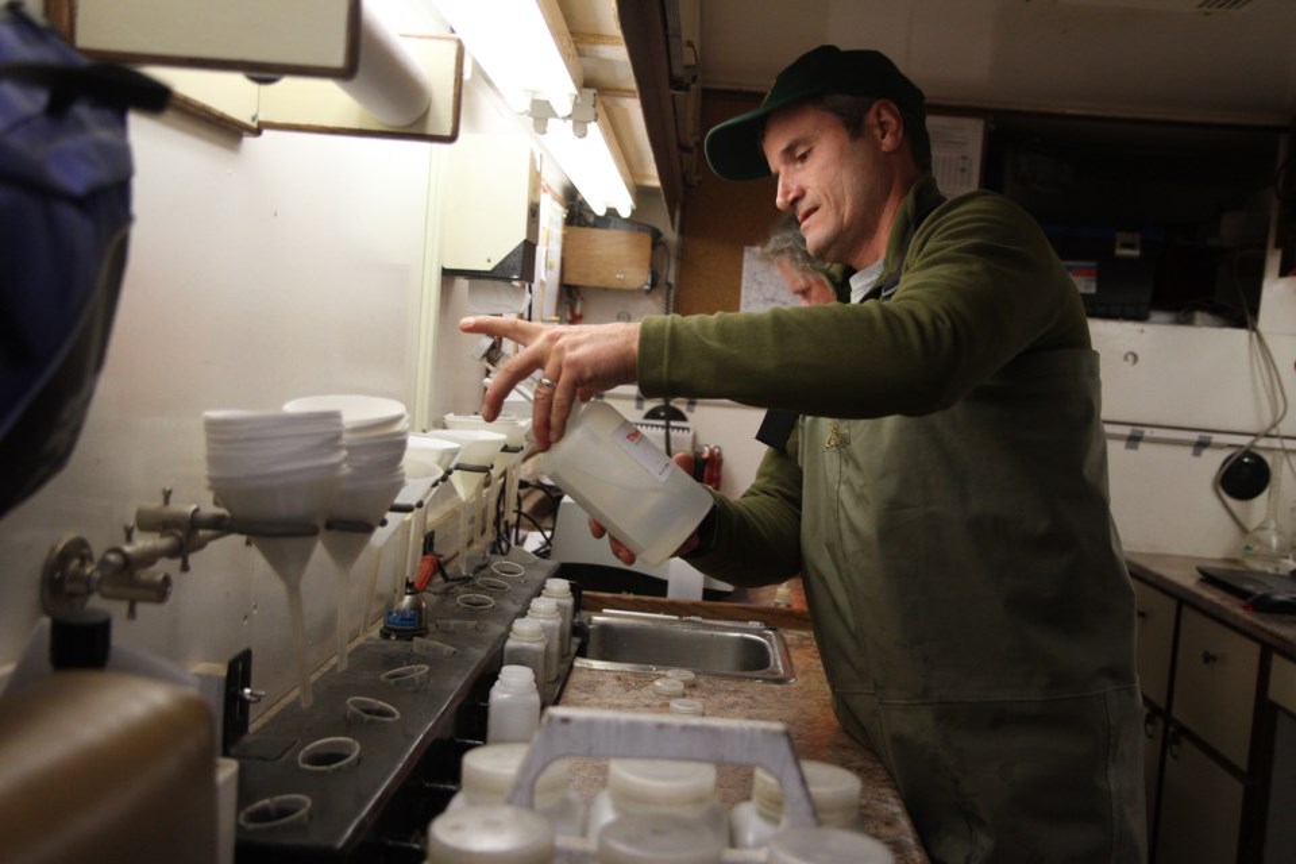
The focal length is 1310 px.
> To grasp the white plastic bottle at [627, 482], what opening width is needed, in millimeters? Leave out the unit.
93
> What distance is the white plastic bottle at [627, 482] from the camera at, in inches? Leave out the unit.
50.9
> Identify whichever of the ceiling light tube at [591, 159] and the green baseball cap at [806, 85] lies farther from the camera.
ceiling light tube
